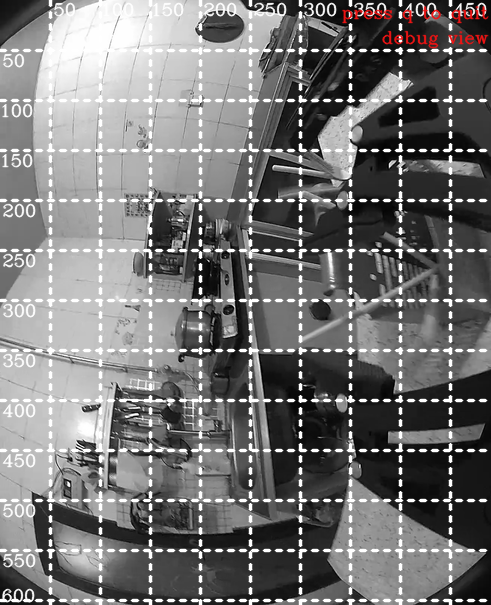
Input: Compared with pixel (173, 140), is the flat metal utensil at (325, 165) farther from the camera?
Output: No
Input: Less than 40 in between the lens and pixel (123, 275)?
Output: No
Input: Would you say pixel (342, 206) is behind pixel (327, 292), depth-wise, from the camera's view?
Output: No
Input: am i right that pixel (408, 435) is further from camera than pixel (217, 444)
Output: No
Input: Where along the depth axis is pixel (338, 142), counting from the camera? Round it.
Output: Approx. 15 in
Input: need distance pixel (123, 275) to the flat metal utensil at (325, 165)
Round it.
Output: Approx. 74 in
